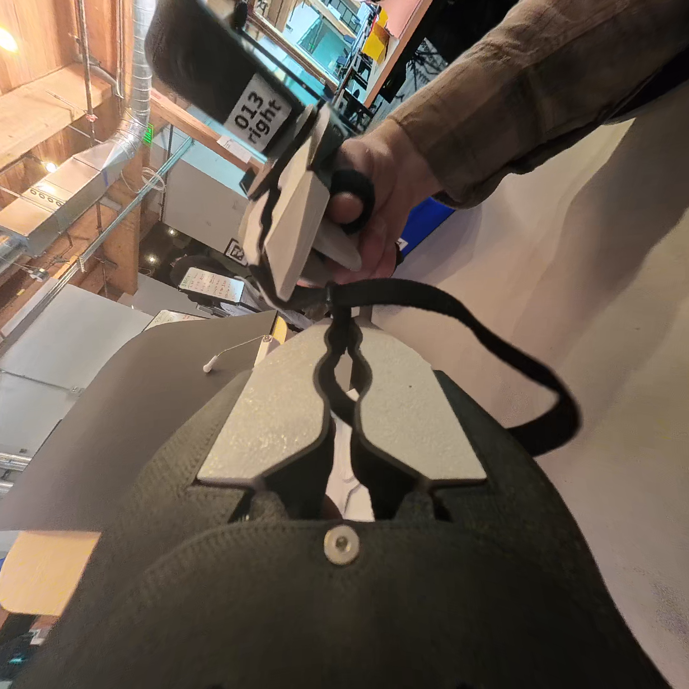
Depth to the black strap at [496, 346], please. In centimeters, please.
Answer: 27.2 cm
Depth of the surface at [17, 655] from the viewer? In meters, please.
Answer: 2.351 m
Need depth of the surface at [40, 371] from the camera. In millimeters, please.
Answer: 3465 mm
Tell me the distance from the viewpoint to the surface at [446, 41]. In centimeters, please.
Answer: 133.9 cm
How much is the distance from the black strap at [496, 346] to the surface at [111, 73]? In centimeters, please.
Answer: 538.5 cm
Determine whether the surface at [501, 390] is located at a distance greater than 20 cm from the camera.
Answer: yes
